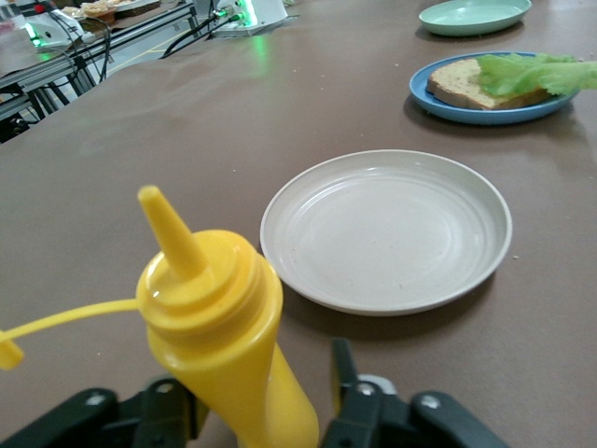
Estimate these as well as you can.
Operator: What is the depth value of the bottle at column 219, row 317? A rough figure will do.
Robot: About 0.09 m from the camera.
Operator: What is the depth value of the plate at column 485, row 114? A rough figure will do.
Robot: About 0.39 m from the camera.
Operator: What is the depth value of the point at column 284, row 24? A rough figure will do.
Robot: About 1.01 m from the camera.
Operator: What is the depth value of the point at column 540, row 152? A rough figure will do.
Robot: About 0.36 m from the camera.
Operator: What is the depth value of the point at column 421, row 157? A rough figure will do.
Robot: About 0.35 m from the camera.
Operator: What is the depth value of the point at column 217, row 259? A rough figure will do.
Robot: About 0.10 m from the camera.
